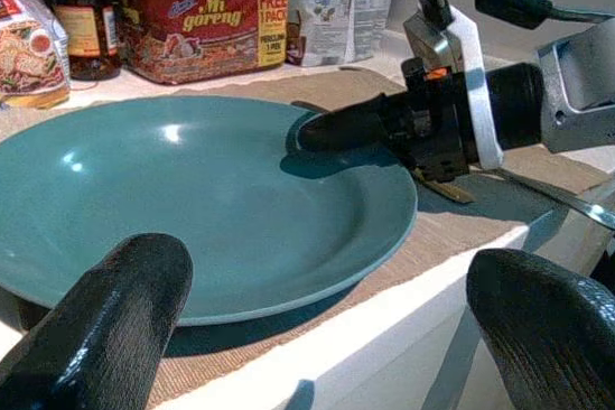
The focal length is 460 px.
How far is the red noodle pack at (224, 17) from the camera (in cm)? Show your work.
Real size ≈ 18.4 cm
Edge pixels: (118, 17), (286, 17)
Apparent size = 286 − 118 = 168 px
Distance = focal length × real size / apparent size = 460 × 18.4 / 168 = 50.4 cm
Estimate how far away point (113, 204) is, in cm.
25.9
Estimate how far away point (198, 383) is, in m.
0.17
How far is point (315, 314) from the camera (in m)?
0.20
